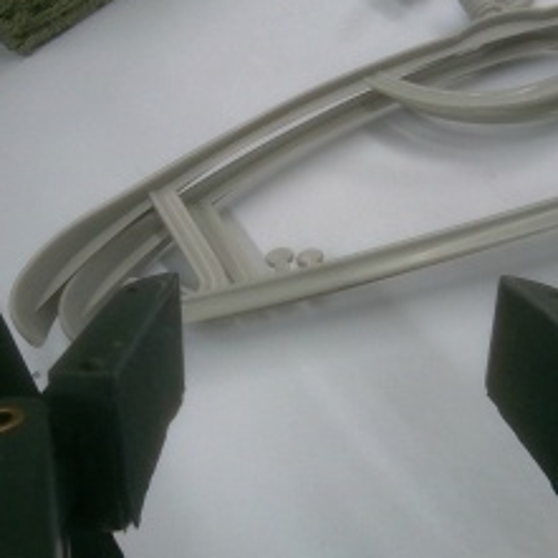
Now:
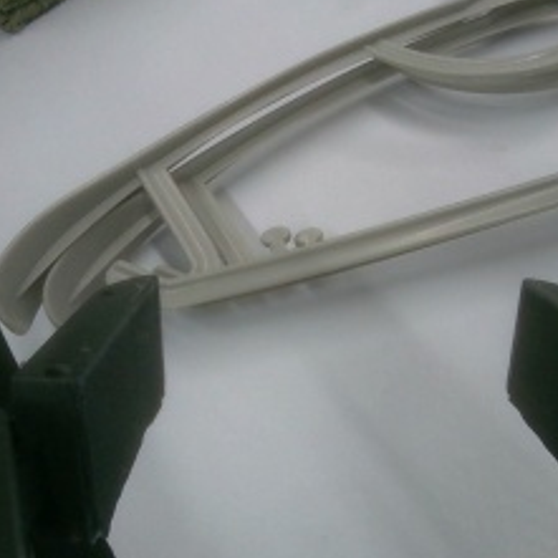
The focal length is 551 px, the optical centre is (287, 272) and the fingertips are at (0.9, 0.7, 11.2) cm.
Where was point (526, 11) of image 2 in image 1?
[515, 46]
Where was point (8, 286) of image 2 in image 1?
[29, 298]
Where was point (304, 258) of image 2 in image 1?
[306, 278]
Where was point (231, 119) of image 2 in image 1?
[237, 145]
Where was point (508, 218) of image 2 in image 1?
[499, 241]
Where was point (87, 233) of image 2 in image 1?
[101, 250]
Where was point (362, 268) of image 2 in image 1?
[360, 288]
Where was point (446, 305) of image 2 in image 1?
[440, 321]
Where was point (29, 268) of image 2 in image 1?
[48, 282]
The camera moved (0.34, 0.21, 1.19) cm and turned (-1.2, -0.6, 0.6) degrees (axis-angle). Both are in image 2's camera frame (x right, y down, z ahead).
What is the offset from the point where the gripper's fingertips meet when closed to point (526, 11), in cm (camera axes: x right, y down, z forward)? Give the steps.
In image 1: (515, 46)
Lens distortion: small
With the camera's turn undone = (515, 46) rotated by (1.2, 0.6, -0.6) degrees = (521, 29)
Disparity in y = 29 - 11 = 18 px
Pixels from centre = 29 - 272 = -243 px
Depth = (focal length · move down - pixels from centre · move ahead) / disparity = (551 · 0.21 - (-243) · 1.19) / 18 = (115.71 - (-289.17)) / 18 = 404.88 / 18 = 22.5 cm
Right of the camera ≈ 9.9 cm
Down from the camera ≈ -10.8 cm
From the fingertips = (right, down, depth) - fingertips = (9.9, -10.8, 22.5) - (0.9, 0.7, 11.2) = (9.0, -11.5, 11.3) cm
Between the fingers? no
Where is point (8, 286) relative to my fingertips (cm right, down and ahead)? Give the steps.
In image 1: (29, 298)
Lens distortion: small
With the camera's turn undone = (29, 298) rotated by (1.2, 0.6, -0.6) degrees = (36, 289)
Disparity in x = 36 - 8 = 28 px
Pixels from centre = 36 - 287 = -251 px
Depth = (focal length · move right - pixels from centre · move ahead) / disparity = (551 · 0.34 - (-251) · 1.19) / 28 = (187.34 - (-298.69)) / 28 = 486.03 / 28 = 17.4 cm
Right of the camera = (x - centre x) · depth / focal length = (8 - 287) · 17.4 / 551 = -8.8 cm
Down from the camera = (y - centre y) · depth / focal length = (286 - 272) · 17.4 / 551 = 0.4 cm
From the fingertips = (right, down, depth) - fingertips = (-8.8, 0.4, 17.4) - (0.9, 0.7, 11.2) = (-9.7, -0.3, 6.2) cm
Between the fingers? no
